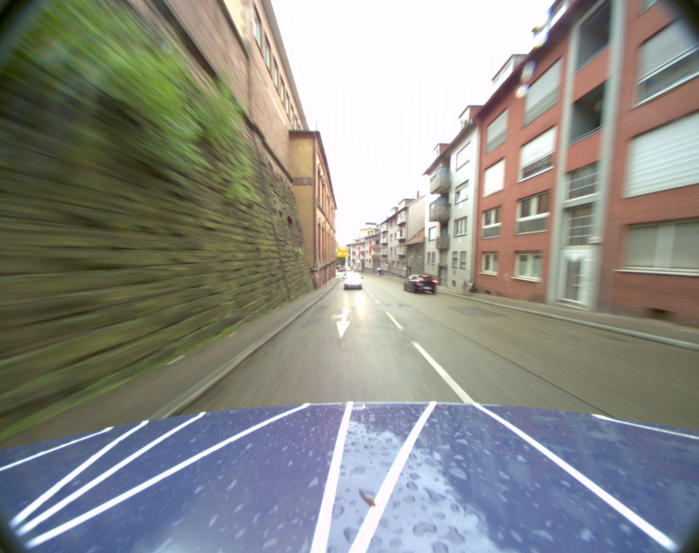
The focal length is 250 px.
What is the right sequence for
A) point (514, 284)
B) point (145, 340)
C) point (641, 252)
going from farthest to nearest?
point (514, 284) > point (641, 252) > point (145, 340)

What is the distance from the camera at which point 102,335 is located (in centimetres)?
322

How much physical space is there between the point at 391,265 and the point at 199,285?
48.9 meters

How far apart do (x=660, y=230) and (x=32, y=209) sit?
43.6ft

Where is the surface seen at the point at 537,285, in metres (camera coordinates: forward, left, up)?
(11.68, -8.89, -0.31)

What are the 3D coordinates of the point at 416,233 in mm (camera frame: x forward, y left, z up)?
(38639, -10376, 7204)

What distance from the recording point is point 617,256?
813 cm

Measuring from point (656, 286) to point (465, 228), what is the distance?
13282mm

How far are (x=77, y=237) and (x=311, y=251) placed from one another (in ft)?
57.3

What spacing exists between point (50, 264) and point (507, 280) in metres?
16.7

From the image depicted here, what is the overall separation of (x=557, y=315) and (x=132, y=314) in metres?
12.1

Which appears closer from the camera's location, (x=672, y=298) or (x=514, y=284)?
(x=672, y=298)

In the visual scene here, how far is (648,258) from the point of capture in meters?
7.40

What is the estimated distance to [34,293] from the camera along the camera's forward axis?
8.67 feet

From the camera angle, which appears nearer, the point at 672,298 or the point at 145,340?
the point at 145,340

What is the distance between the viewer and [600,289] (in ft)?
28.6

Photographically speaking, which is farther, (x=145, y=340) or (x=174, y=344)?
(x=174, y=344)

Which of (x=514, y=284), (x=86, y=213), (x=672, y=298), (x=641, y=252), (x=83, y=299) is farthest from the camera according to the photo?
(x=514, y=284)

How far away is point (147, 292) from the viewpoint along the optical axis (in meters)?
4.05

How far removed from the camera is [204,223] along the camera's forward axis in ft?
20.3

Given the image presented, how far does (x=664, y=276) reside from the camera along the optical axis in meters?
6.85

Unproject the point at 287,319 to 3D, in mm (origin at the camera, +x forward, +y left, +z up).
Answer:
(8595, 2233, -1402)

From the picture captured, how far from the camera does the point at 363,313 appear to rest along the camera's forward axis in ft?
33.6
